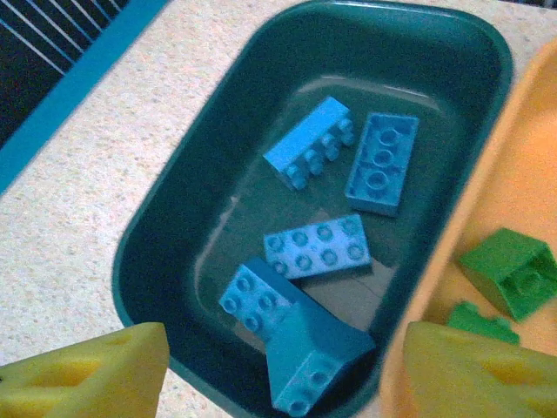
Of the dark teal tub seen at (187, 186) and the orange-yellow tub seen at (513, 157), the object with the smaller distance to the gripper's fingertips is the dark teal tub.
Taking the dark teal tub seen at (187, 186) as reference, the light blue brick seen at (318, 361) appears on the right side in the photo.
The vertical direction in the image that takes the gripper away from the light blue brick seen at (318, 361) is up.
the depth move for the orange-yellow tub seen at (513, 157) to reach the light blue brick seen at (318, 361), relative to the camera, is closer
